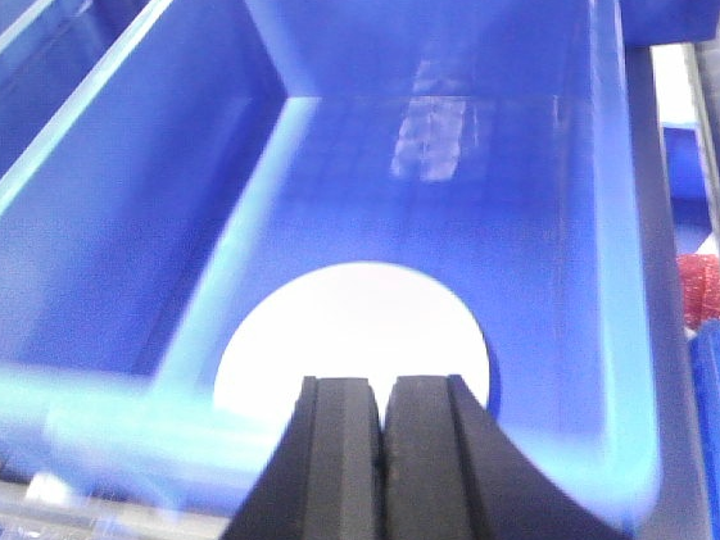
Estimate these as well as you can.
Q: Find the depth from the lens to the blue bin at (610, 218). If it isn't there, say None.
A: about 29.6cm
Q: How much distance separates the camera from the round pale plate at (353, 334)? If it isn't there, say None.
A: about 45.5cm
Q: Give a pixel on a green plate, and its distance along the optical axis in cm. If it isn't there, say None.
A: None
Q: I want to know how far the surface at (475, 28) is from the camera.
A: about 58.2cm
